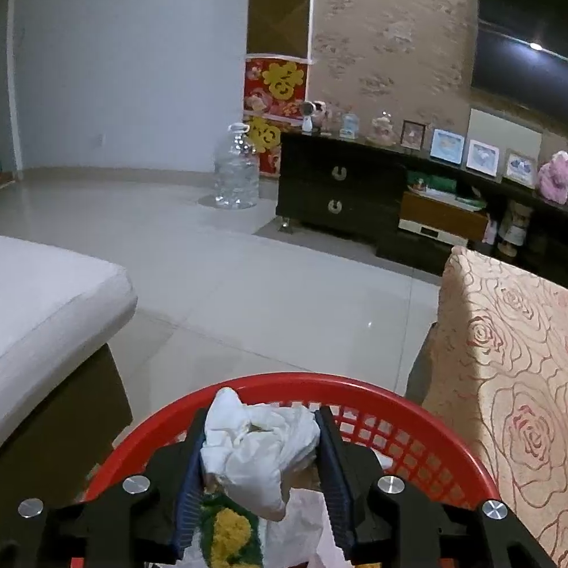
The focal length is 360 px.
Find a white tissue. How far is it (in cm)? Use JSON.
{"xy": [252, 452], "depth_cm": 9.9}
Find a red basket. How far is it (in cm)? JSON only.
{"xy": [431, 457], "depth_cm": 18.4}
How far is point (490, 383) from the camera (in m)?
0.297
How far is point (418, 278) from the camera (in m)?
1.259
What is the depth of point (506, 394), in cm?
28.7
